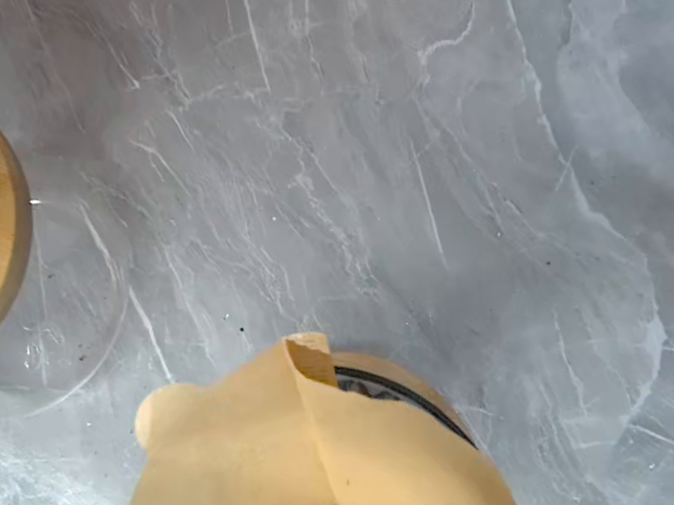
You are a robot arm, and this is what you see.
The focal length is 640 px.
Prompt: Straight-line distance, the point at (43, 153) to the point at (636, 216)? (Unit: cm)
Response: 30.9 cm.

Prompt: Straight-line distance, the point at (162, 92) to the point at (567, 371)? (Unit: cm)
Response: 24.8 cm.

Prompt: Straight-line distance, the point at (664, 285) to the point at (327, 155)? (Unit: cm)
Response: 18.1 cm.

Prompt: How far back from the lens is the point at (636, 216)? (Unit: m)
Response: 0.326 m.

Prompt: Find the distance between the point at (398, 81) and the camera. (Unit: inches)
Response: 13.3 in.

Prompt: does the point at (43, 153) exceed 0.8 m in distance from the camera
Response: No.

